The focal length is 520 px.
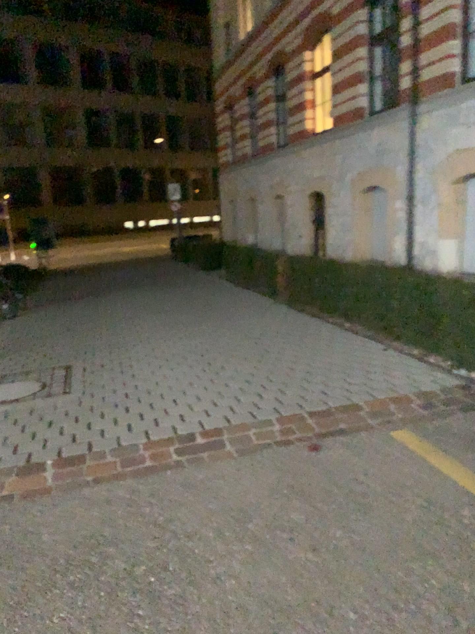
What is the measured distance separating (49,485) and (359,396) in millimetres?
2349

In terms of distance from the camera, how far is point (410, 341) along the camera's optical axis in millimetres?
4988

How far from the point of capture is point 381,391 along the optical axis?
4164 millimetres

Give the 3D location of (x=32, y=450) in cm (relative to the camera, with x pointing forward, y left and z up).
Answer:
(364, 144, -99)

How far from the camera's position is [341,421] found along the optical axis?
3725mm

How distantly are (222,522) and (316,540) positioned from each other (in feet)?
1.60

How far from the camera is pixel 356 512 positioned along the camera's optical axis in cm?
262

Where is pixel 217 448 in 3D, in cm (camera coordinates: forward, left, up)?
(350, 13, -93)

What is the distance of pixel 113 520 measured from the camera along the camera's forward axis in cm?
274

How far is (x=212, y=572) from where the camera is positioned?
2.26 meters

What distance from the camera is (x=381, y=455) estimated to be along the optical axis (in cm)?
320

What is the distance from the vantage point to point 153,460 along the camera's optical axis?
3383 millimetres

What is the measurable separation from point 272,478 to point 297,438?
55 cm

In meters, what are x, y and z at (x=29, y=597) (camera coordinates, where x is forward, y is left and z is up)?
(2.21, 0.88, -1.23)

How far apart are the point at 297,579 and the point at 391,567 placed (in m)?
0.41

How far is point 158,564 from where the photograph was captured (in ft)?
7.69

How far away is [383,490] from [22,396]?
132 inches
